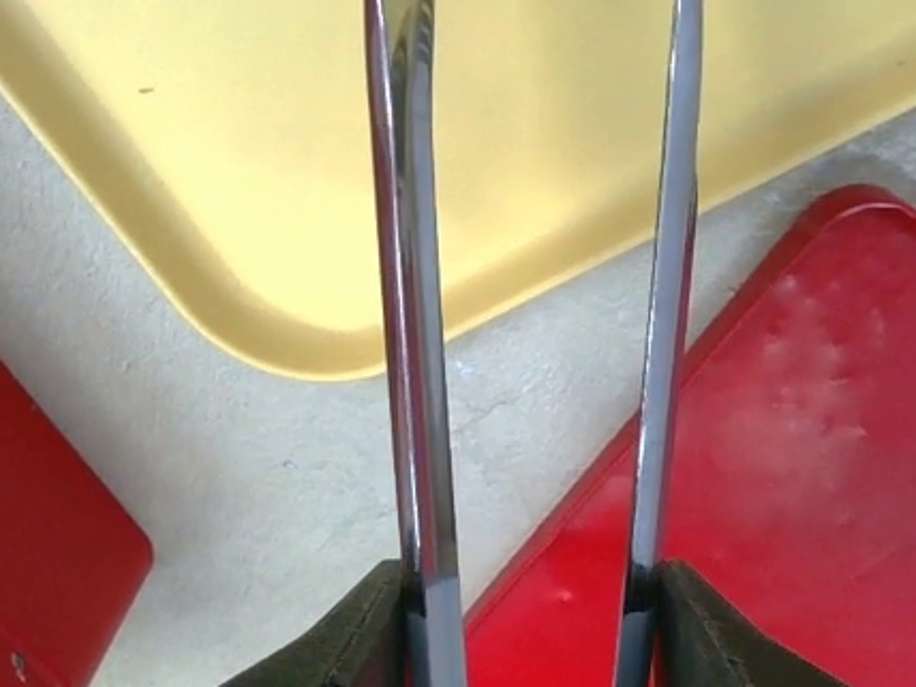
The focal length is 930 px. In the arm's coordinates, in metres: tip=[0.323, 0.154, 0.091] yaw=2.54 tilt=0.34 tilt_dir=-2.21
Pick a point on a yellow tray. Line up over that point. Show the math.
Yellow tray: pixel (170, 58)
Going straight down, the gripper lands at: (532, 364)
Error right in the image ≈ -0.069 m
Error up in the image ≈ 0.067 m
Image right, in the arm's axes = (cos(yaw), sin(yaw)) = (cos(2.54), sin(2.54)) = (-0.824, 0.566)
Image up, in the arm's axes = (-sin(yaw), cos(yaw)) = (-0.566, -0.824)
Move = error right × image right + error up × image up = -0.069 × (-0.824, 0.566) + 0.067 × (-0.566, -0.824) = (0.019, -0.094) m
Goal = tip + move = (0.323, 0.154) + (0.019, -0.094) = (0.342, 0.060) m
Distance to move = √(0.019² + (-0.094)²) = 0.096 m
Lined up already (within 0.02 m)? 0.096 ≥ 0.02, so no
